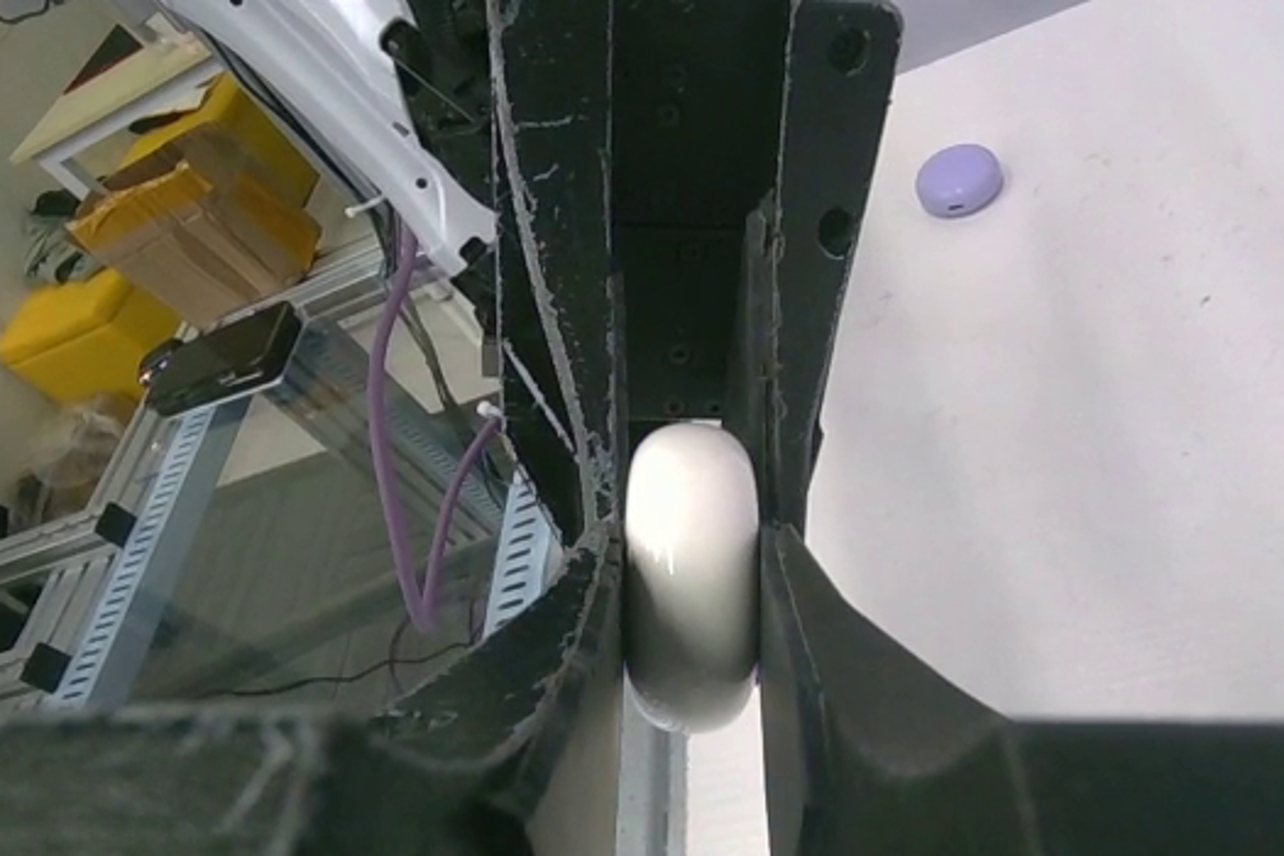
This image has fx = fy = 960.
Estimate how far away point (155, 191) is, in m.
0.81
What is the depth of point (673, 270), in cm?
20.2
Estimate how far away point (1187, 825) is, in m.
0.03
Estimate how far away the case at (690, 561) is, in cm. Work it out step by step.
Physical size ≈ 4.5 cm
Edge pixels: (690, 424), (690, 732)
Size in the image = 732 - 424 = 308 px
Distance = focal length · physical size / size in the image = 960 · 4.5 / 308 = 14.0 cm
